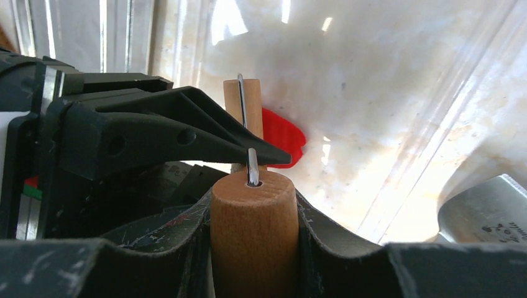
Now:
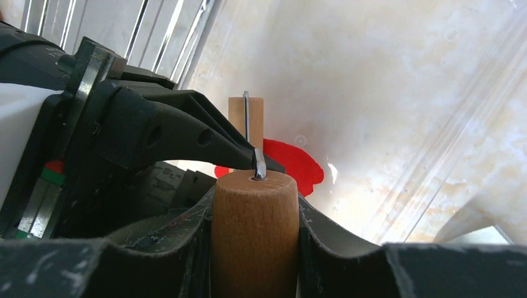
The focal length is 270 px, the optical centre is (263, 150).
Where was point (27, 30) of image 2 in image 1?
[22, 38]
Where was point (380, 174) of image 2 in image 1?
[366, 128]
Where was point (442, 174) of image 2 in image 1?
[439, 118]
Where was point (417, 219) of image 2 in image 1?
[416, 174]
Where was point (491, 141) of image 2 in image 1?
[499, 66]
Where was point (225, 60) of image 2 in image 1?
[186, 29]
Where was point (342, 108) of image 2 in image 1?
[312, 58]
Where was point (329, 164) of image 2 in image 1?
[308, 123]
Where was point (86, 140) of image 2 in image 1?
moved
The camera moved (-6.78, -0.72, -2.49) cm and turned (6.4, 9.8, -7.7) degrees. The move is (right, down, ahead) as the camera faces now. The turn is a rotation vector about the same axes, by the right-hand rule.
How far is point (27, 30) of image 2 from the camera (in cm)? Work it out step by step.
In image 1: (22, 38)
Lens distortion: small
With the camera's turn undone = (22, 38) rotated by (-6.4, -9.8, 7.7) degrees = (-41, 17)
Parallax in x = -41 - 27 = -68 px
Pixels from centre = -41 - 263 = -304 px
Depth = (focal length · move right - pixels from centre · move ahead) / parallax = (270 · (-6.78) - (-304) · (-2.49)) / (-68) = (-1830.6 - 756.96) / (-68) = -2587.56 / (-68) = 38.1 cm
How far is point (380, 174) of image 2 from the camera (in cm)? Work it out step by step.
In image 1: (366, 128)
Lens distortion: small
With the camera's turn undone = (366, 128) rotated by (-6.4, -9.8, 7.7) degrees = (316, 169)
Parallax in x = 316 - 380 = -64 px
Pixels from centre = 316 - 263 = 53 px
Depth = (focal length · move right - pixels from centre · move ahead) / parallax = (270 · (-6.78) - 53 · (-2.49)) / (-64) = (-1830.6 - (-131.97)) / (-64) = -1698.63 / (-64) = 26.5 cm
